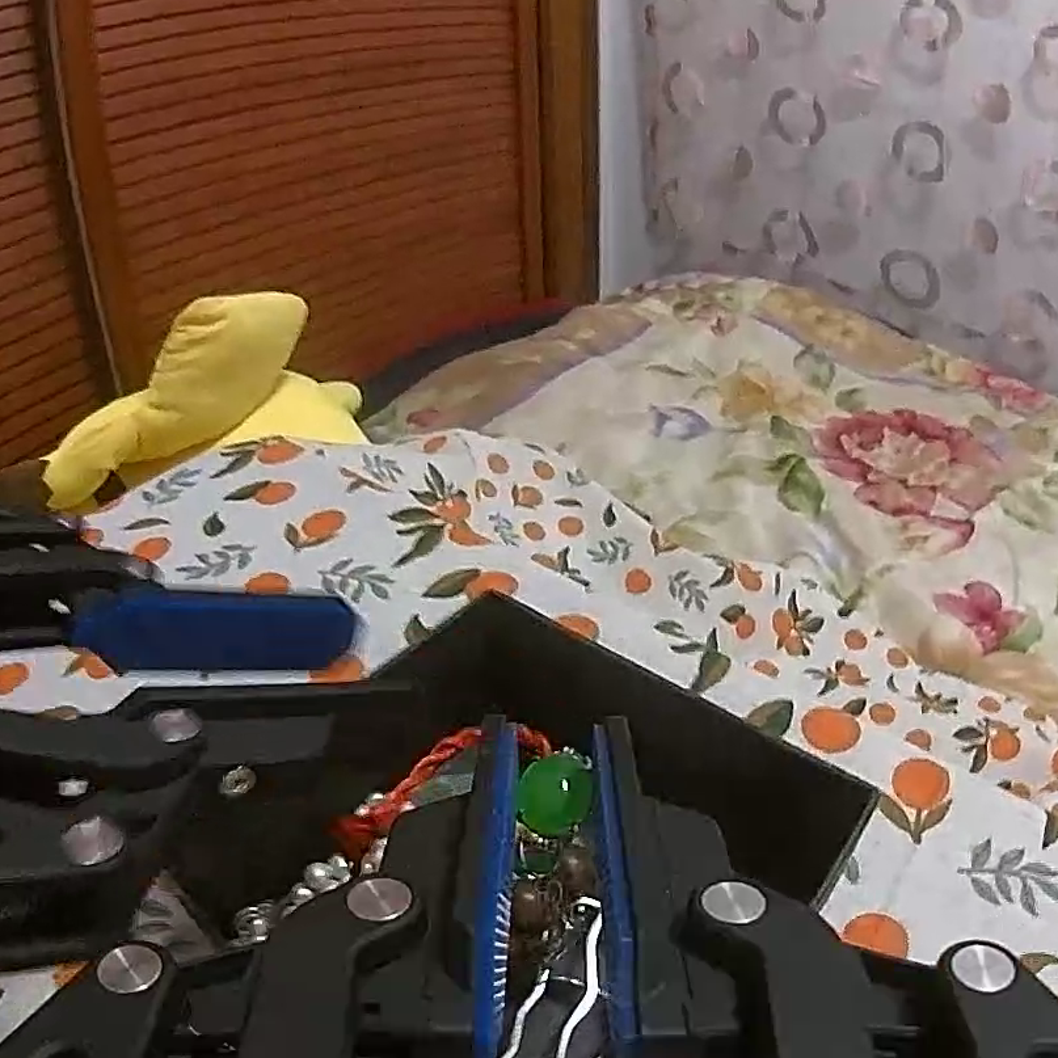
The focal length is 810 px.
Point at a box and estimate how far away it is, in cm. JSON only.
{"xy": [691, 763], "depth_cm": 21.1}
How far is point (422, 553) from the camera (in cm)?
35.2
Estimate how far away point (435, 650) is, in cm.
22.9
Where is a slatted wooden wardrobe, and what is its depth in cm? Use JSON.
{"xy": [298, 55], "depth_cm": 79.0}
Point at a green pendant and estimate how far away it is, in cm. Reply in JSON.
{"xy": [556, 792], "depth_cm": 11.8}
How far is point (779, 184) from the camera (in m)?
1.870
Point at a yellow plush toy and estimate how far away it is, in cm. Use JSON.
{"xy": [219, 396], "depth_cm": 57.2}
